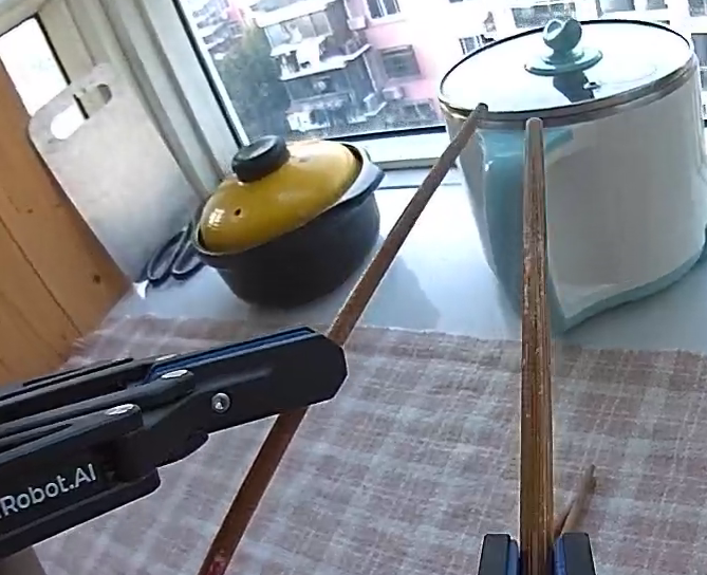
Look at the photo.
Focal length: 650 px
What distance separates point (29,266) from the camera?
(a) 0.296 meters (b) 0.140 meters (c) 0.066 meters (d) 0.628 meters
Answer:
(d) 0.628 meters
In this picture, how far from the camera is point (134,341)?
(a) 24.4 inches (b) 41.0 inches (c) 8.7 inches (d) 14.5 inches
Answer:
(a) 24.4 inches
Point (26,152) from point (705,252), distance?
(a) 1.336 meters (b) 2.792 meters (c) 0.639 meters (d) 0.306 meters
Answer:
(c) 0.639 meters
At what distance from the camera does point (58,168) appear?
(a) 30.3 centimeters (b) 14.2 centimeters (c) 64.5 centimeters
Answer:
(c) 64.5 centimeters
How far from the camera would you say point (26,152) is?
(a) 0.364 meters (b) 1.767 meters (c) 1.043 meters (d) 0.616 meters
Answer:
(d) 0.616 meters
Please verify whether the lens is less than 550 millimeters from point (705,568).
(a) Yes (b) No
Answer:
(a) Yes
